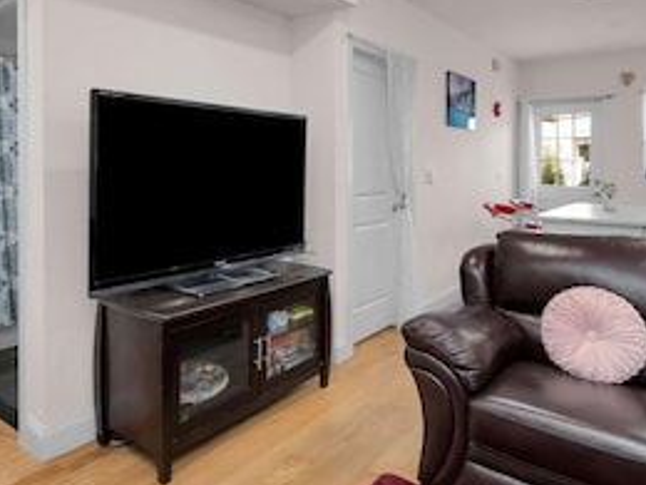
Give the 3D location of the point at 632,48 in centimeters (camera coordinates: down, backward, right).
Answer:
(-205, -613, 324)

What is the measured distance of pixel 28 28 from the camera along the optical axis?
2.27 meters

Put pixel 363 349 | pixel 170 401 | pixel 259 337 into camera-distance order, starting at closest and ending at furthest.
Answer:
1. pixel 170 401
2. pixel 259 337
3. pixel 363 349

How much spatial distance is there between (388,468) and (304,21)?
2.64 m

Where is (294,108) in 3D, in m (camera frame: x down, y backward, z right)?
(-0.86, -3.59, -0.20)

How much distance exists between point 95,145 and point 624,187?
19.2ft

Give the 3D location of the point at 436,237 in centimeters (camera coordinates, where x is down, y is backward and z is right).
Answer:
(-5, -494, 96)

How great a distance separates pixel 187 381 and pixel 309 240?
4.58 ft

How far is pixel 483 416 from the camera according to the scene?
6.33ft

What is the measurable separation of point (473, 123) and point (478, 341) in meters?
3.85

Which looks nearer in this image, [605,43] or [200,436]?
[200,436]

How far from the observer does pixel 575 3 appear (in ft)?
14.9

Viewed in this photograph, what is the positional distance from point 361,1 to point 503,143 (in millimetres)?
3261

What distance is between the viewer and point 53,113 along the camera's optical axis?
2.32 m

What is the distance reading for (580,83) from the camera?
6433mm

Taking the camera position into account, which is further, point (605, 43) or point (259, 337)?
point (605, 43)

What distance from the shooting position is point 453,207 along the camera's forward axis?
5268 mm

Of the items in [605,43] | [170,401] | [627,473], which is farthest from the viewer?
[605,43]

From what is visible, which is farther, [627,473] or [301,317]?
[301,317]

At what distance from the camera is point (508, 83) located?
21.2ft

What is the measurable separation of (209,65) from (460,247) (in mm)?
3289

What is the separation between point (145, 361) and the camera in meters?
2.25

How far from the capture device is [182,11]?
2859 mm
